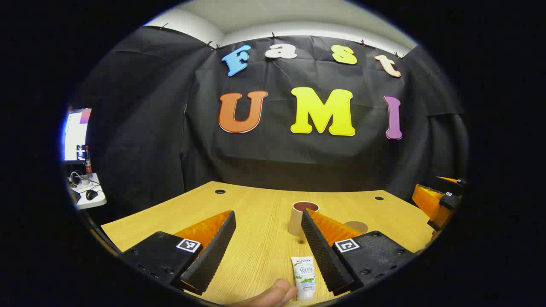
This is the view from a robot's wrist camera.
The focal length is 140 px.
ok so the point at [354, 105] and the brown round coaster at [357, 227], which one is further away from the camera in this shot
That would be the point at [354, 105].
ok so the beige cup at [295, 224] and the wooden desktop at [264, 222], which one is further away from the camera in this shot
That would be the wooden desktop.
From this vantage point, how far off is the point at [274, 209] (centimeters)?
Roughly 43.7 centimeters from the viewpoint.
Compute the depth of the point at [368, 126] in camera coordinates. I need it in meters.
0.566 meters.
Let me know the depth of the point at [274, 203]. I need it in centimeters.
Maybe 49.0 centimeters.
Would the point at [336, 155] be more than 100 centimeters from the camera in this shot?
No
